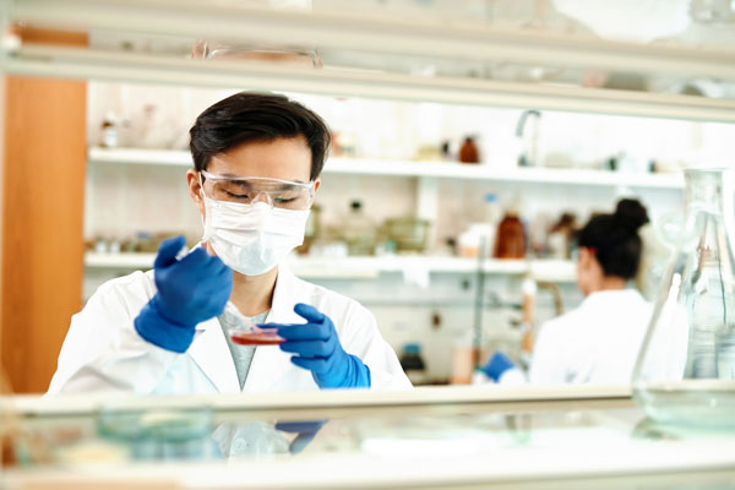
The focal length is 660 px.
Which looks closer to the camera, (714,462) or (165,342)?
(714,462)

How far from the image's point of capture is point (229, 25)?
58cm

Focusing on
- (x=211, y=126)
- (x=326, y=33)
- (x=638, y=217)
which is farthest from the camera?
(x=638, y=217)

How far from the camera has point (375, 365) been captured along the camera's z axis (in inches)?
62.0

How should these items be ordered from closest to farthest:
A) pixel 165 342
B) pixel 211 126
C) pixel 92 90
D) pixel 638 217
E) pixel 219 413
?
pixel 219 413 → pixel 165 342 → pixel 211 126 → pixel 638 217 → pixel 92 90

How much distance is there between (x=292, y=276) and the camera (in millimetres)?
1710

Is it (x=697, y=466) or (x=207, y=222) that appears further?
(x=207, y=222)

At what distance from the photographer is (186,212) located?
3.40 meters

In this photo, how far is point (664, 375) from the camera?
79cm

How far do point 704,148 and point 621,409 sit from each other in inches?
151

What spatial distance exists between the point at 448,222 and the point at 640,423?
9.95ft

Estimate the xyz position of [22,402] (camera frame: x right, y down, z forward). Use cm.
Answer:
(-37, 17, 71)

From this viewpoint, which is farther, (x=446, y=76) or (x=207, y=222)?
(x=207, y=222)

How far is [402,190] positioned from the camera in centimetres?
367

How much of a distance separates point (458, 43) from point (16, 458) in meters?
0.54

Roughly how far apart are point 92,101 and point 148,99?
0.87 feet

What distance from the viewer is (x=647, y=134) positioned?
407 centimetres

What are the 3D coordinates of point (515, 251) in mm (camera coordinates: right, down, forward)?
(816, 37, 3643)

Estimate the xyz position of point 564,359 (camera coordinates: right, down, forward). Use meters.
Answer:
(0.74, 0.43, 2.48)

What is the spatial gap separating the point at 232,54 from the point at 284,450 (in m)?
1.22

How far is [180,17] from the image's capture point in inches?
22.4

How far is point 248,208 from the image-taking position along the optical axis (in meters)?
1.40

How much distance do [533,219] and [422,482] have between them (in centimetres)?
348
